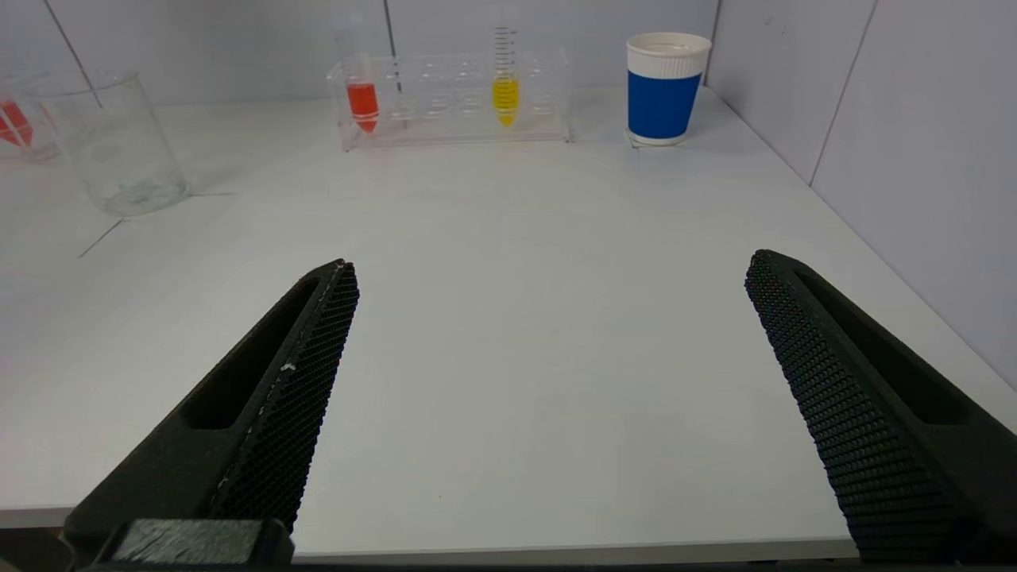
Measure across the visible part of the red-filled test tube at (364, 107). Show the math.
True size ≈ 4.8 cm
Edges: (359, 82), (369, 132)
Apparent size = √((369 - 359)² + (132 - 82)²) = 51 px
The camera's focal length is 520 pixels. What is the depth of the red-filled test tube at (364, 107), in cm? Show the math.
Depth = focal length × true size / apparent size = 520 × 4.8 / 51 = 48.9 cm
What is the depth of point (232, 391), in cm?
8.7
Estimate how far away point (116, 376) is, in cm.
29.4
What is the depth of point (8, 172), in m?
0.523
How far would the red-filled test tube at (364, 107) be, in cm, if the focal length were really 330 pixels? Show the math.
Depth = focal length × true size / apparent size = 330 × 4.8 / 51 = 31.1 cm
